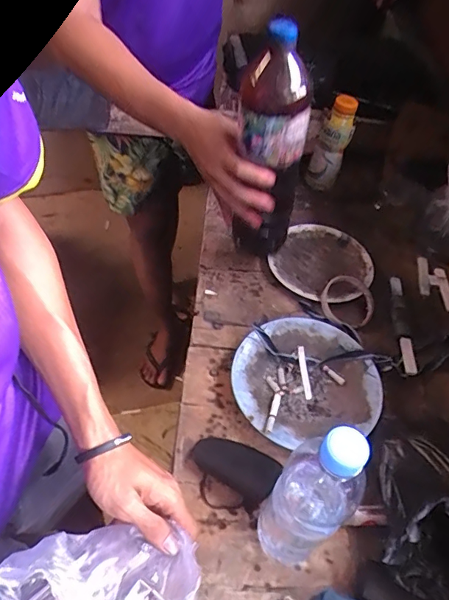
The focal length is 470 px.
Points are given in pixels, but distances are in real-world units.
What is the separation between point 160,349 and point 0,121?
1243mm

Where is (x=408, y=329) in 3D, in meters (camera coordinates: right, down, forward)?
(0.269, 0.043, 0.686)

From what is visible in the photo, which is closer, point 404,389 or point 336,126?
point 404,389

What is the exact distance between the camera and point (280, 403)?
23.88 inches

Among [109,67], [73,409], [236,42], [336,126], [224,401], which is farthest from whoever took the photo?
[236,42]

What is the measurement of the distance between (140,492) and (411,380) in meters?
0.398

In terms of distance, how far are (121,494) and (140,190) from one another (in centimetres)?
87.2

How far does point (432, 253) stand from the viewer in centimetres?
78.6

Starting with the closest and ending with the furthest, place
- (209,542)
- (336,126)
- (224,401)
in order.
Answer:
(209,542) < (224,401) < (336,126)

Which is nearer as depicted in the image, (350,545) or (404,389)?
(350,545)

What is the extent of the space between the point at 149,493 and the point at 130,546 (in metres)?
0.046

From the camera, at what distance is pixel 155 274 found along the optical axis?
4.971ft

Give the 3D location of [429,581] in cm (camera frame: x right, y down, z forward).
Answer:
(19.1, 26.2, 43.7)

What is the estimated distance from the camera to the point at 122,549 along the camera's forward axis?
0.415 metres

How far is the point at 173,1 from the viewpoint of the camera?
35.57 inches

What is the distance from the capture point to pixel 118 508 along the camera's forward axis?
0.414m

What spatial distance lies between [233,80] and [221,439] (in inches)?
37.44

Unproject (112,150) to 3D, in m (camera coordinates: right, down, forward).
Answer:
(-0.261, -0.349, 1.097)

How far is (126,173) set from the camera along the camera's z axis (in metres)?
1.126

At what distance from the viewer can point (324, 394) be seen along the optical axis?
617 millimetres

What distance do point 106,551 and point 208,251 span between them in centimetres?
48.1

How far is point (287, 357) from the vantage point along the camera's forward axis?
63.7 cm
